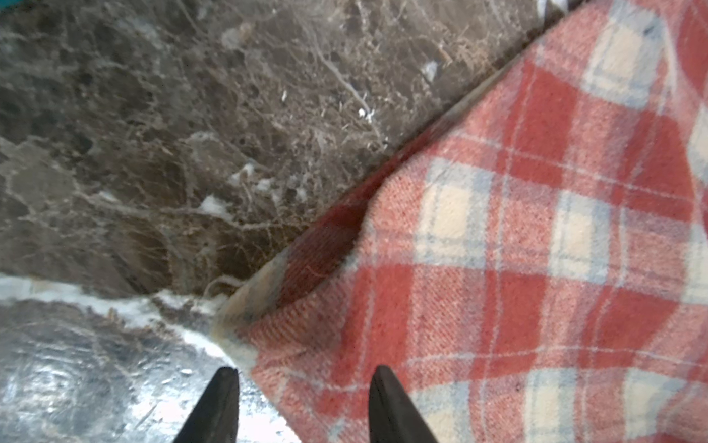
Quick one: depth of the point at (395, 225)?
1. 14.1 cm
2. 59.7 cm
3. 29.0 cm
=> 1.
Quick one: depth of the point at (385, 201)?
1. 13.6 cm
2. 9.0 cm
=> 1.
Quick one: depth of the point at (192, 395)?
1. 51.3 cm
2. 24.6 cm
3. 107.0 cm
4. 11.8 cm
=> 4.
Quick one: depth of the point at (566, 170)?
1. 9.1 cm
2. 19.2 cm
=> 2.
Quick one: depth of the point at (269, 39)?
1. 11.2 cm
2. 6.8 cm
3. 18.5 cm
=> 1.
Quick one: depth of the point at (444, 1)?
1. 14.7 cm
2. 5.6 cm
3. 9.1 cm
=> 1.
